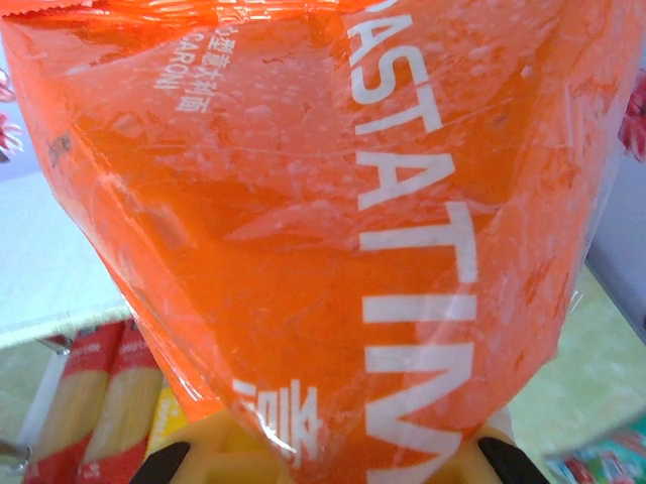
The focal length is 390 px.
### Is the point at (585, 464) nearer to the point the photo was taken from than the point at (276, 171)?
No.

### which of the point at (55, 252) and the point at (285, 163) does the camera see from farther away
The point at (55, 252).

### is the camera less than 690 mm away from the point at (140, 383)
Yes.

